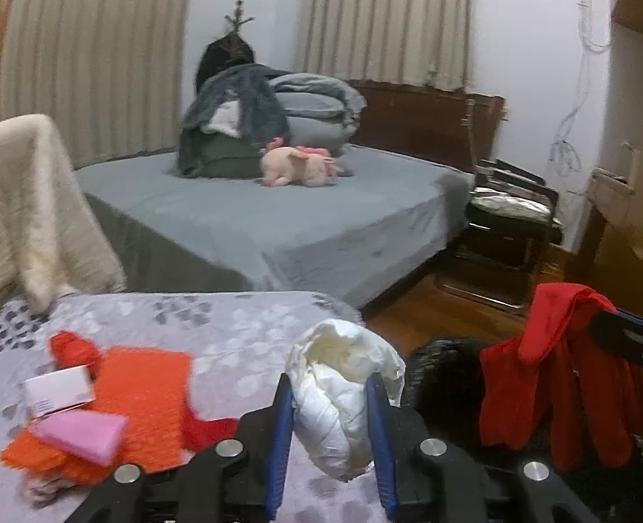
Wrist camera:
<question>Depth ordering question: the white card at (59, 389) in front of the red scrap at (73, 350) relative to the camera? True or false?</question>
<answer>true</answer>
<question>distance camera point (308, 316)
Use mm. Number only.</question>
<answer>448</answer>
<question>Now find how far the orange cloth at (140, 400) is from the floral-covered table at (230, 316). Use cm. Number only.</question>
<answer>20.9</answer>
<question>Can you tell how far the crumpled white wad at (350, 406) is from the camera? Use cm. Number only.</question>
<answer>10.5</answer>
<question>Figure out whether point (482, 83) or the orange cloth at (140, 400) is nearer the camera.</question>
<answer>orange cloth at (140, 400)</answer>
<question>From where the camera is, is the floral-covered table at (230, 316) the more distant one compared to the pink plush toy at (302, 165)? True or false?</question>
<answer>false</answer>
